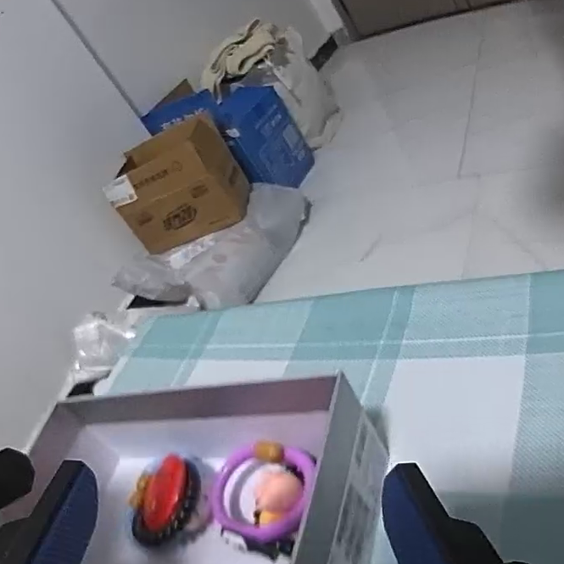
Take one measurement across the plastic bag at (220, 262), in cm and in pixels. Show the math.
Real span ≈ 41.1 cm
Endpoints: (160, 300), (307, 210)
Apparent span = √((307 − 160)² + (300 − 210)²) = 172 px
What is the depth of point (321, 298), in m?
0.342
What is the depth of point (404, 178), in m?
1.185
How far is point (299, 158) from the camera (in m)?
1.404
